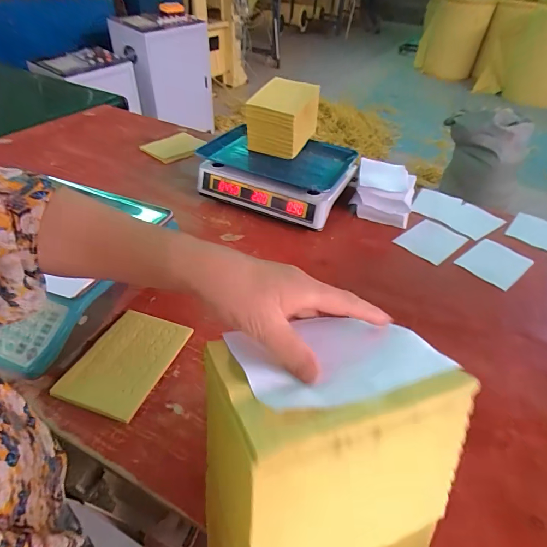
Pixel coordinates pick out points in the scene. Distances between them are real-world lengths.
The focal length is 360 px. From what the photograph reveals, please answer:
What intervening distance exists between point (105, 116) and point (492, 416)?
133.3 cm

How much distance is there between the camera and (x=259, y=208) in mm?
795

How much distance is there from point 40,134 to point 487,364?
1.384m

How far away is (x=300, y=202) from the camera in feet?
2.486

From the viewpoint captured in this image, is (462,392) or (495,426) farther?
(495,426)

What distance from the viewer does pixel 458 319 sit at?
59.7cm

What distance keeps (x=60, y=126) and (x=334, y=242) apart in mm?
1024

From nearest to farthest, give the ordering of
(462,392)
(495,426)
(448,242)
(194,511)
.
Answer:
1. (462,392)
2. (194,511)
3. (495,426)
4. (448,242)

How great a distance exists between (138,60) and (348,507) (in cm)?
247.5

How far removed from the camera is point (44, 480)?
0.941 feet

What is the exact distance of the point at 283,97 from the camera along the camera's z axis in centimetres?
83.4

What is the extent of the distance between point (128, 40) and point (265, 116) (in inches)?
71.31

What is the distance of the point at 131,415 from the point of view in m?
0.471

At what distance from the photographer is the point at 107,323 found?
576mm

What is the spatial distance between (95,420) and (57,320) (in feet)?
0.460

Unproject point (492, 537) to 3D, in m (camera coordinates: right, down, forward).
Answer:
(0.230, 0.276, 0.376)

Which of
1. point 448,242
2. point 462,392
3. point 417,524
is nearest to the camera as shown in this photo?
point 462,392

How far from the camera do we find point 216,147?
83.2 cm

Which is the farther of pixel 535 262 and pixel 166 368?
pixel 535 262

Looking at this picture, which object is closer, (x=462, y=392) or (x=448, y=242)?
(x=462, y=392)

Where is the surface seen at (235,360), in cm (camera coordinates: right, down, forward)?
(-2.8, 6.3, 26.9)

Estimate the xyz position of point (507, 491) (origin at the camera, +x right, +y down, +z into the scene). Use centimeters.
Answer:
(26.8, 24.7, 40.9)

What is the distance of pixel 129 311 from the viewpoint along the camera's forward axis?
589 millimetres
